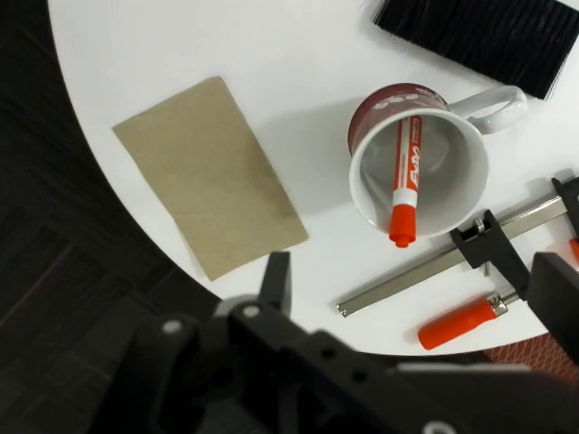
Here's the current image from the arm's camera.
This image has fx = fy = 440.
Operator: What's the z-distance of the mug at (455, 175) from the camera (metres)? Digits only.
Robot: 0.327
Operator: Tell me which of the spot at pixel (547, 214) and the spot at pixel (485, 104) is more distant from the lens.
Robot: spot at pixel (547, 214)
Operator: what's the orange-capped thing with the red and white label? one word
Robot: Marker
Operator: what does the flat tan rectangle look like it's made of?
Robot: It looks like brown paper or thin cardboard.
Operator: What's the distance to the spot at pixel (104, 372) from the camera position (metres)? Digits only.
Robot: 1.481
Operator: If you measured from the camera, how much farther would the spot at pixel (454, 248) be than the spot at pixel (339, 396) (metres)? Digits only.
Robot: 0.321
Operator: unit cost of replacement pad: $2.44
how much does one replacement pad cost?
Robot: $2.44 each
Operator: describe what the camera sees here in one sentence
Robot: A round white table holds a mug with a marker in it, a flat tan rectangle, a bar clamp with an orange handle and a black bristly object, with black gripper parts in the foreground.
